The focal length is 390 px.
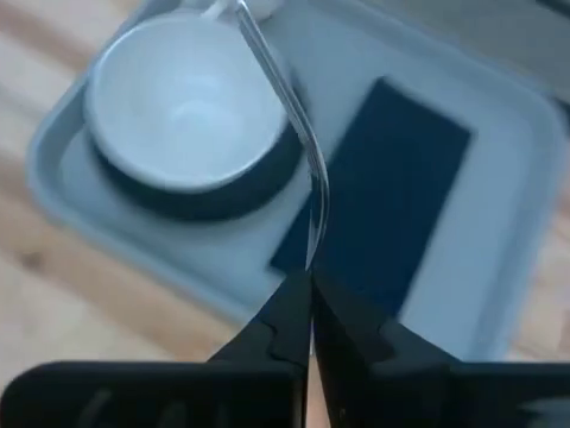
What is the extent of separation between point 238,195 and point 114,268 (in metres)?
0.127

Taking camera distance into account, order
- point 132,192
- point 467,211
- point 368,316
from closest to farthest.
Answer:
1. point 368,316
2. point 132,192
3. point 467,211

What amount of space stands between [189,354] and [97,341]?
0.254 ft

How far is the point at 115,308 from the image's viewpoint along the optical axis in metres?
0.327

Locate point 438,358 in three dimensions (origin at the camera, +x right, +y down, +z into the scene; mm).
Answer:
(24, 23, 62)

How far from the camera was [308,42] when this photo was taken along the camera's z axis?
42.4 cm

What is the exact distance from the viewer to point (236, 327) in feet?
1.099

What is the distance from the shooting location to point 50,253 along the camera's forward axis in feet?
1.091

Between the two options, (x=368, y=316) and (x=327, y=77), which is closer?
(x=368, y=316)

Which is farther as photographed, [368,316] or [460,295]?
[460,295]

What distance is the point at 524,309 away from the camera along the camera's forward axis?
0.371m

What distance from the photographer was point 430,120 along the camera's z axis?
0.415 metres

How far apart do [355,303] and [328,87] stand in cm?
36.3

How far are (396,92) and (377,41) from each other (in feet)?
0.215

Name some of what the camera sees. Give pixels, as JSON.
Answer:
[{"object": "utensil", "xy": [295, 113]}]

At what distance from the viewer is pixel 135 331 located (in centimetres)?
32.4

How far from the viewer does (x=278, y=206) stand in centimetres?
36.8

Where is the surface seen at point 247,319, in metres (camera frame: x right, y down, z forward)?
(-0.031, 0.087, 0.318)
